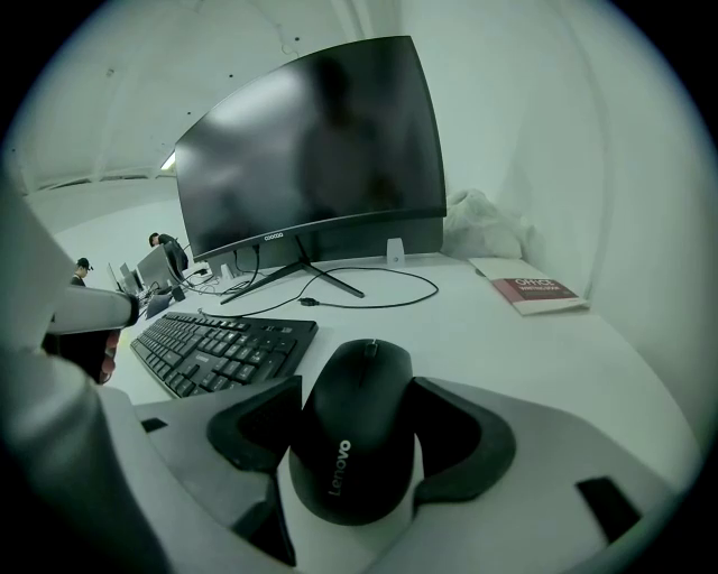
Which object has the greater depth, the point at [392, 383] or the point at [206, 321]?
Answer: the point at [206, 321]
Range to the dark curved monitor at [315, 158]?
Answer: 23 centimeters
Which is farther out, the point at [255, 219] or the point at [275, 361]?
Answer: the point at [255, 219]
How far from the camera would you say the point at [358, 292] is?
Answer: 27 centimeters
How far back from the lens is the point at [291, 142]?
Answer: 22 centimeters
Give me the depth of the point at [247, 275].
Answer: 52 centimeters
Give the 3D distance separating the dark curved monitor at [315, 158] and the point at [291, 142].
Answer: 6 centimeters
